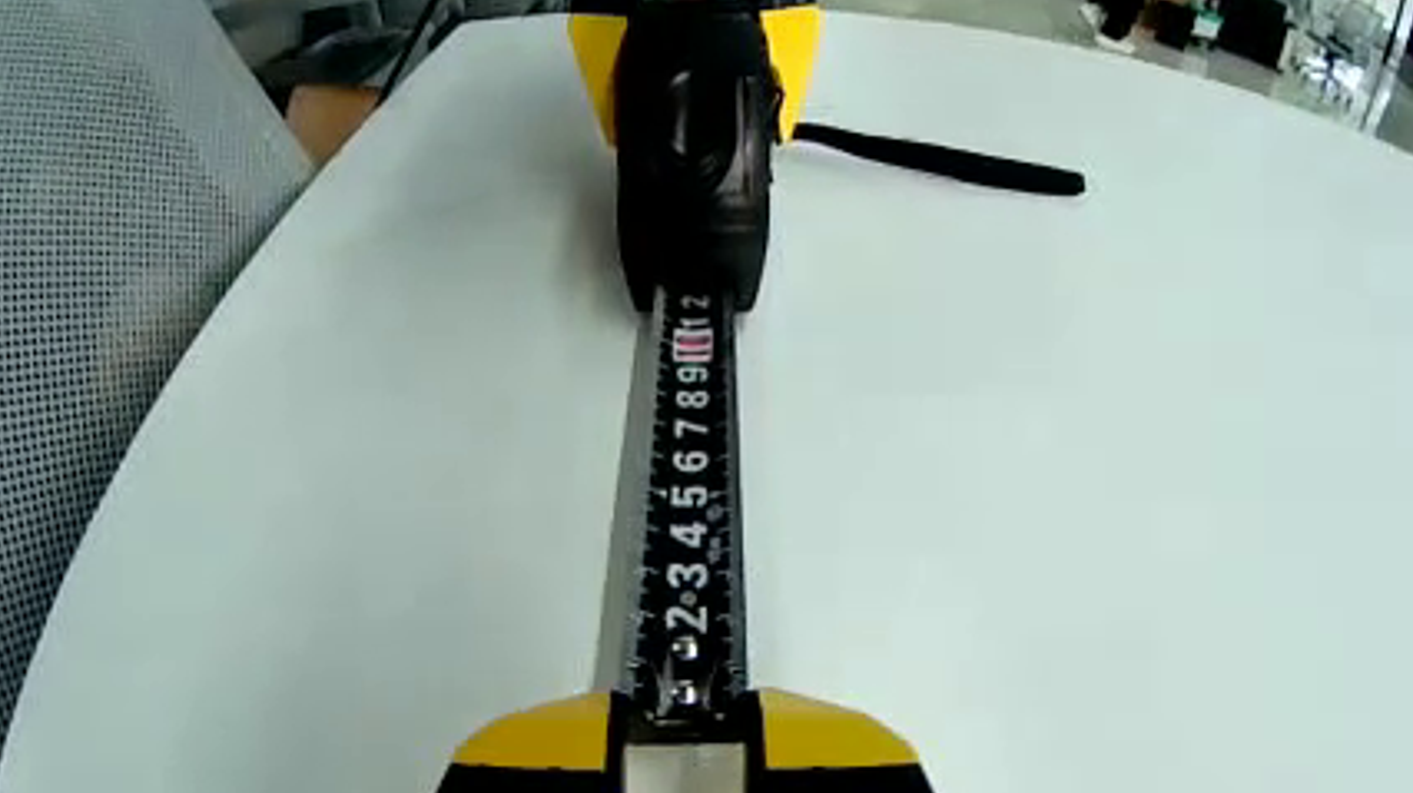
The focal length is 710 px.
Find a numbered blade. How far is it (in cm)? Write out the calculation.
Pixel: (691, 582)
Endpoints: (645, 517), (738, 517)
Span in pixels = 738 - 645 = 93 px
Actual span: about 2.0 cm
Depth = focal length * actual span / span in pixels = 710 * 2.0 / 93 = 15.3 cm
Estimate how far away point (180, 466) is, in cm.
17.8
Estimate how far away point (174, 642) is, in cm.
13.7
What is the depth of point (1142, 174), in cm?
31.7
